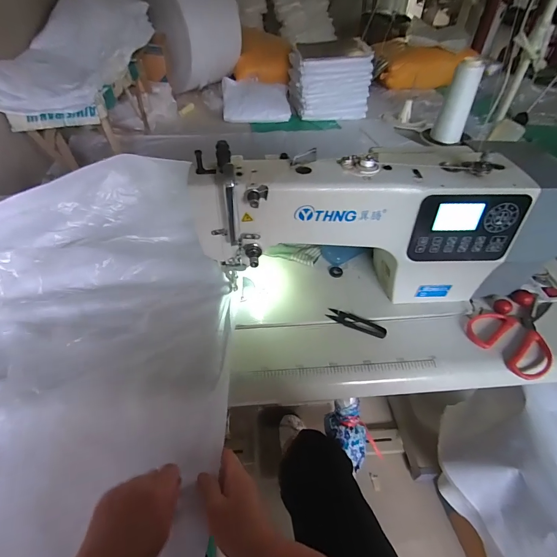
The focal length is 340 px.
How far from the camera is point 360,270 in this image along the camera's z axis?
0.646m

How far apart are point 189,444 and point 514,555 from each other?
0.733 m

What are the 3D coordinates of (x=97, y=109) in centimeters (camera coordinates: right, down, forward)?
(-99.0, -92.8, 184.3)

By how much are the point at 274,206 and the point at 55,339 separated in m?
0.379

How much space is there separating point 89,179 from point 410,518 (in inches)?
47.33

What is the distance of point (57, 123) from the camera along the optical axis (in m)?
1.944

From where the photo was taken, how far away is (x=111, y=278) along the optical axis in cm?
58.2

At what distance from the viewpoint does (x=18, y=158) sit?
1918mm

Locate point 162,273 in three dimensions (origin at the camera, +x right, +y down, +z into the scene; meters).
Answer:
(-0.209, -0.009, 0.605)

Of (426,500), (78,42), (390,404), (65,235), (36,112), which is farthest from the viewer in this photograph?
(78,42)

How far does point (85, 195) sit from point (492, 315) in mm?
697

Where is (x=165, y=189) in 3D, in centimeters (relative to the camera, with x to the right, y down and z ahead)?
(-19.2, -15.1, 57.0)

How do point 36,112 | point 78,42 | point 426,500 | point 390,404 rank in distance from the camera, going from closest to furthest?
point 426,500
point 390,404
point 36,112
point 78,42

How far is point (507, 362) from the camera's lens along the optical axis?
0.512 m

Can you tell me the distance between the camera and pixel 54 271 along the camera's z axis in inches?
21.53

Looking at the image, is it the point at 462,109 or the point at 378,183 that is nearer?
the point at 378,183

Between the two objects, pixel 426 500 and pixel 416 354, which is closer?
pixel 416 354

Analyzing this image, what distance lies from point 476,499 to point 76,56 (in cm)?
290.0

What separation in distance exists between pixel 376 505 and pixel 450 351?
0.778 meters

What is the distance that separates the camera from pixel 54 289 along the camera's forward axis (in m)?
0.545

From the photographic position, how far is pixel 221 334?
53.4cm

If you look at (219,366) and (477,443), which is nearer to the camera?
(219,366)

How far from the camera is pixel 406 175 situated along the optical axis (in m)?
0.446
